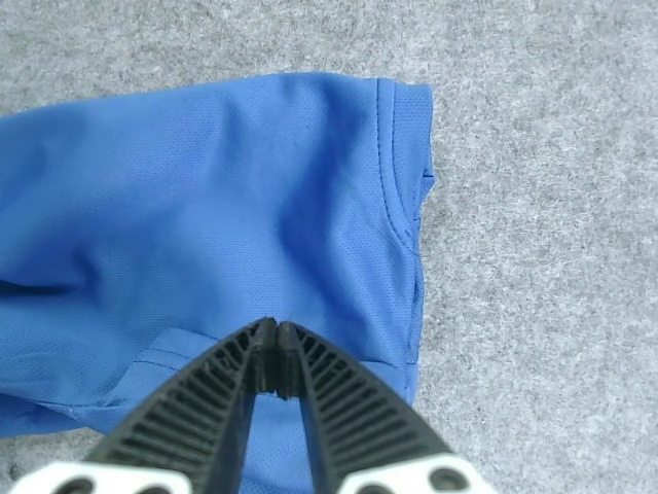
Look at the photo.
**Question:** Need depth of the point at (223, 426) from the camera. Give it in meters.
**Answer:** 0.089 meters or so.

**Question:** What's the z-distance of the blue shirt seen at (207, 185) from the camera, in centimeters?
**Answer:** Roughly 19.6 centimeters.

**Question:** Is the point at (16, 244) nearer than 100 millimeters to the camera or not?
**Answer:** no

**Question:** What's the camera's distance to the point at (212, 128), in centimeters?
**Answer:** Around 19.3 centimeters.

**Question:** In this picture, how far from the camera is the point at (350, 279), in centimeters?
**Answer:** It's roughly 18.7 centimeters from the lens.

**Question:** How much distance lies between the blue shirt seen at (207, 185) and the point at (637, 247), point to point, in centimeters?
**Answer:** My estimate is 19.7 centimeters.

